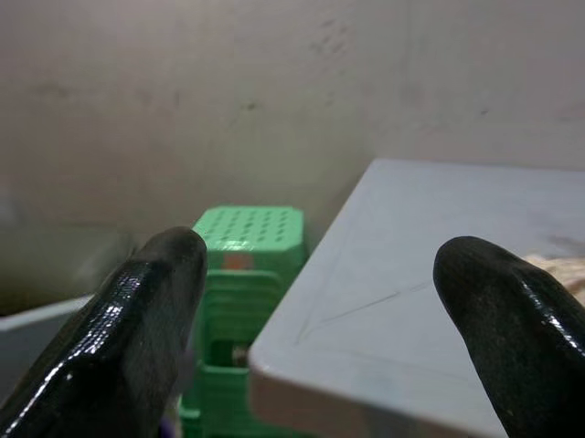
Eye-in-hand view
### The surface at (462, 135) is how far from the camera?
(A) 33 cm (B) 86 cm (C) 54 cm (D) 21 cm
B

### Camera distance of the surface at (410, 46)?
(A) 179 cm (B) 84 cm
B

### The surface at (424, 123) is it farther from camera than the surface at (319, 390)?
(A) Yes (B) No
A

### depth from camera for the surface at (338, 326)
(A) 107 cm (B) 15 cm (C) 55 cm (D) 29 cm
D

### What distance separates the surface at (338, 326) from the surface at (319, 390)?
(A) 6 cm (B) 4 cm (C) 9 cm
A

